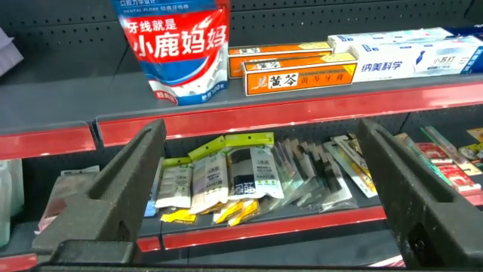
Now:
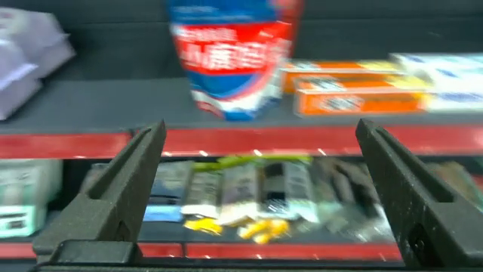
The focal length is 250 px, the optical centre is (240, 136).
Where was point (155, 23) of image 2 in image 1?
[107, 22]
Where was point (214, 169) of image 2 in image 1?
[185, 163]
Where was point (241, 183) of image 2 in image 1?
[210, 172]
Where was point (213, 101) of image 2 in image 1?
[167, 88]
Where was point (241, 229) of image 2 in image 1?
[213, 214]
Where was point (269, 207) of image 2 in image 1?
[239, 190]
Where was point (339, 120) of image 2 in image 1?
[282, 96]
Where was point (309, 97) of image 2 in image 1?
[252, 76]
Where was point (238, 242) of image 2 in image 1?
[211, 228]
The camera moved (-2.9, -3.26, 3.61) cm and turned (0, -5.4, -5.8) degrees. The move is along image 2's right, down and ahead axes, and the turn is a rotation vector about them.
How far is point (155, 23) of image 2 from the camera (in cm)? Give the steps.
In image 1: (107, 22)
Lens distortion: small
With the camera's turn undone = (107, 22) rotated by (0, 5.4, 5.8) degrees = (147, 16)
Parallax in x = 147 − 155 = -8 px, too small to triangulate
Depth ≈ 54.6 cm
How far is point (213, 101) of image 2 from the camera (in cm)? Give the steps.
In image 1: (167, 88)
Lens distortion: small
With the camera's turn undone = (167, 88) rotated by (0, 5.4, 5.8) degrees = (197, 83)
Parallax in y = 83 − 101 = -18 px
Pixels from centre = 83 − 136 = -53 px
Depth = (focal length × move down − pixels from centre × move ahead) ÷ parallax = (250 × (-3.26) − (-53) × 3.61) ÷ (-18) = (-815 − (-191.33)) ÷ (-18) = -623.67 ÷ (-18) = 34.6 cm
